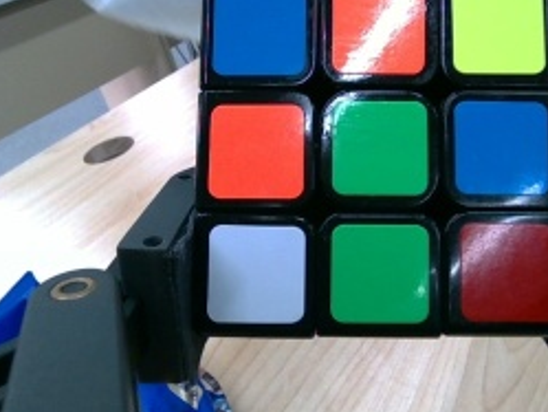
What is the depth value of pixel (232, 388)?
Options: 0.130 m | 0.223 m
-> 0.223 m
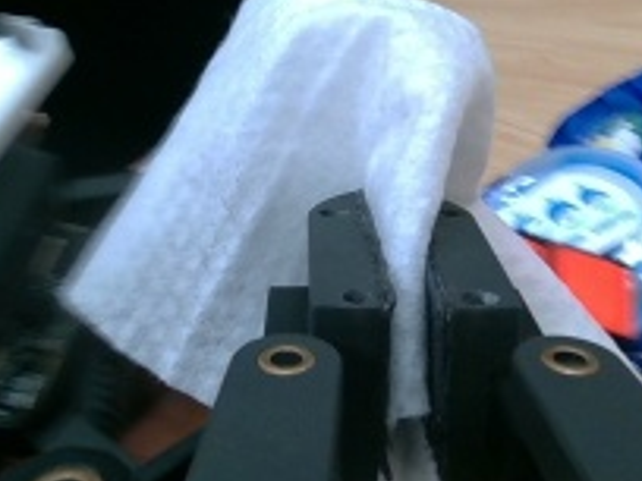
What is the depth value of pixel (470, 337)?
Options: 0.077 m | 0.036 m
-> 0.077 m
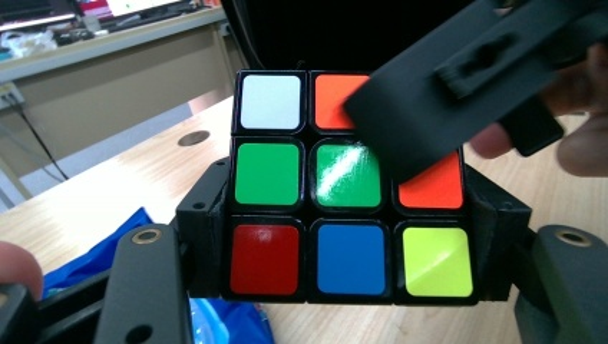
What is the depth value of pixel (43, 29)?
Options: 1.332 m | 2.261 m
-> 1.332 m
